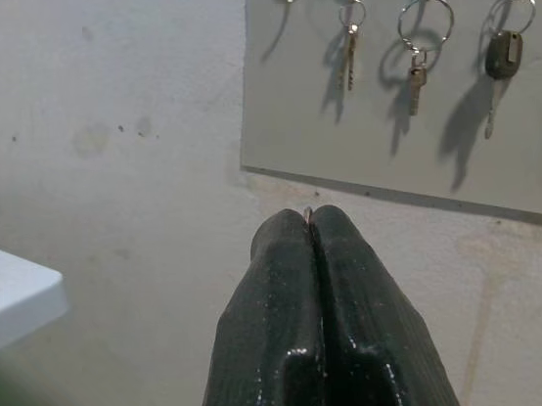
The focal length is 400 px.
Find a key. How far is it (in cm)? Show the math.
Location: (503, 58)
Endpoints: (490, 136), (508, 32)
Apparent size = √((508 − 490)² + (136 − 32)²) = 106 px
Real size ≈ 7.6 cm
Depth = focal length × real size ÷ apparent size = 400 × 7.6 ÷ 106 = 28.7 cm
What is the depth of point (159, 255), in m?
0.54
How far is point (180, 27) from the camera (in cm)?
43.4
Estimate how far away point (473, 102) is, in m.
0.31
